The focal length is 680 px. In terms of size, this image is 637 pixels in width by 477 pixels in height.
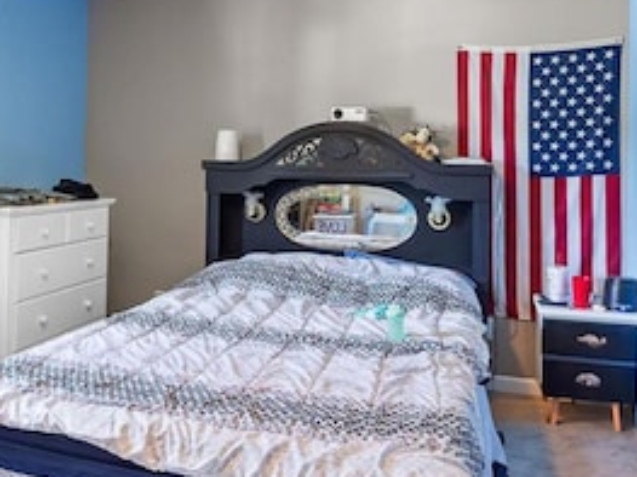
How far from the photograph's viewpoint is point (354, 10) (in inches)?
161

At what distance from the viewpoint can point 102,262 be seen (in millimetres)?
4169

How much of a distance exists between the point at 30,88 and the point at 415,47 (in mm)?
2365

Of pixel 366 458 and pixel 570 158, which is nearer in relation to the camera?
pixel 366 458

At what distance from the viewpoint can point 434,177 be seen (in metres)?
3.82

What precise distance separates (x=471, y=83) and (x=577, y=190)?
0.84 metres

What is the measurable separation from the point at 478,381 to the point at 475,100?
2.04 metres

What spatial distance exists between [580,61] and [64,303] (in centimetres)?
316

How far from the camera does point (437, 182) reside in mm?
3815

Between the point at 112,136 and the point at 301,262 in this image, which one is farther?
the point at 112,136

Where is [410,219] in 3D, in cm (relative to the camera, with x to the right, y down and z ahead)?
(53, -13, 403)

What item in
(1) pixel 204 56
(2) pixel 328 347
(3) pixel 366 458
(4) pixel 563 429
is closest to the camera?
(3) pixel 366 458

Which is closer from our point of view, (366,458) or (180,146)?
(366,458)

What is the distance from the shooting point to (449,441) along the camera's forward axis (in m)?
1.77

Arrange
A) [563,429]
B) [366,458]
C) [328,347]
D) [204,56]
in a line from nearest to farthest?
[366,458] < [328,347] < [563,429] < [204,56]

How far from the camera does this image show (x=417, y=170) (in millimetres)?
3837

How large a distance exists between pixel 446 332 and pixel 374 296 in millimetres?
635

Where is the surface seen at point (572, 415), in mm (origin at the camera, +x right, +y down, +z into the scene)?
(1307, 895, 3734)

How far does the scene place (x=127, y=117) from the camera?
457 centimetres

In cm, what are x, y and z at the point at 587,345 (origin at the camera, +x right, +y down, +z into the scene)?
(132, 51, 353)

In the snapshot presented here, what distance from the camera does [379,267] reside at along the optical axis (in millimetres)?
3717

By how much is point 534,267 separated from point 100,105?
118 inches

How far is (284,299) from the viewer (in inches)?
129
